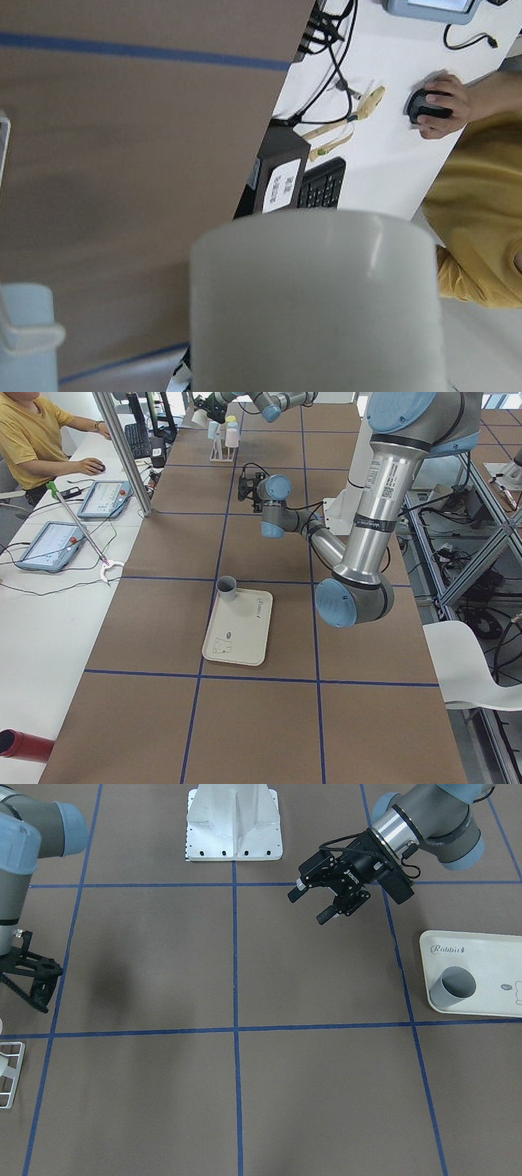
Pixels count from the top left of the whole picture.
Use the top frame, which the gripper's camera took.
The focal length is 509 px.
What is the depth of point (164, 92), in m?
0.421
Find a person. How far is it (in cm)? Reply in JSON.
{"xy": [512, 195], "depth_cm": 116.7}
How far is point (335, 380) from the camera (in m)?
0.111
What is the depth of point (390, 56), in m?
0.772
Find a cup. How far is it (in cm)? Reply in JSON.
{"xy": [314, 321], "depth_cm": 11.4}
